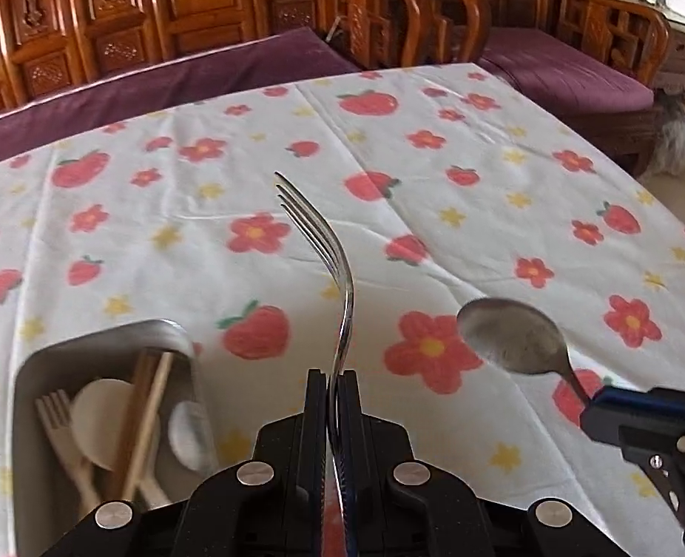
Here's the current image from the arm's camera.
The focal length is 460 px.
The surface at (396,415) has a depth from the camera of 27.6 cm.
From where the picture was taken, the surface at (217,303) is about 33.6 cm away.
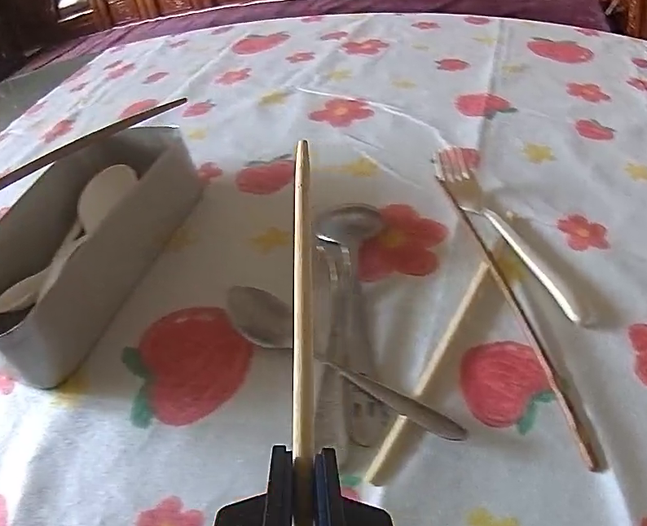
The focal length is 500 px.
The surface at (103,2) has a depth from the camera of 149.2 cm.
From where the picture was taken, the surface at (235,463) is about 21.5 cm away.
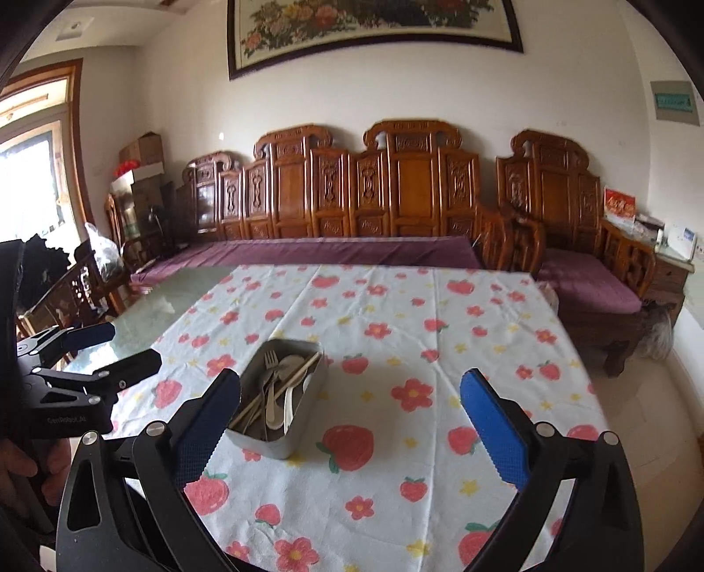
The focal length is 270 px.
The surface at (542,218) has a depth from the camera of 113.1 cm.
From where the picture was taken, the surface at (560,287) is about 77.1 cm away.
